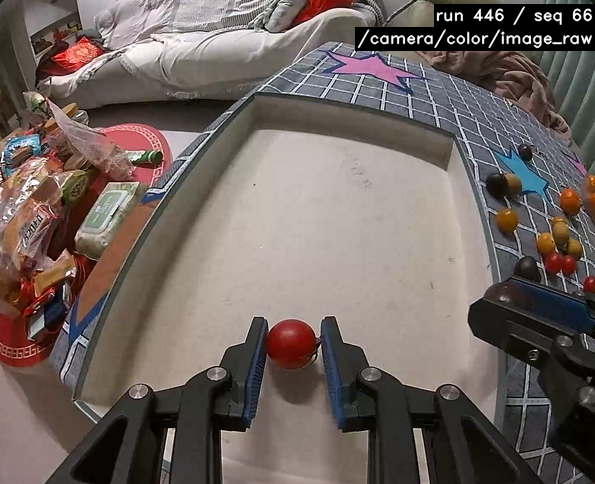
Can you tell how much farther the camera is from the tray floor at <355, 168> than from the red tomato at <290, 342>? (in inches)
4.3
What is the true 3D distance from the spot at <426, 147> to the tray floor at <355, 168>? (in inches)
3.5
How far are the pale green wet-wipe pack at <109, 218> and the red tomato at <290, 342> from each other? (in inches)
15.8
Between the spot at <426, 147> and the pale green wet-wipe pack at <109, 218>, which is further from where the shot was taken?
pale green wet-wipe pack at <109, 218>
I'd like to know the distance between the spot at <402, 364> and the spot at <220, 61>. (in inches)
47.9
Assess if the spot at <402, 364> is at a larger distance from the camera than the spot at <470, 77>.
no
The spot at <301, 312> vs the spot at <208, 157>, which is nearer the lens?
spot at <301, 312>
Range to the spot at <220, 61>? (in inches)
35.3
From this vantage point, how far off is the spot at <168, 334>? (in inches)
5.1
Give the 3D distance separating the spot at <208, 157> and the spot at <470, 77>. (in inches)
40.5
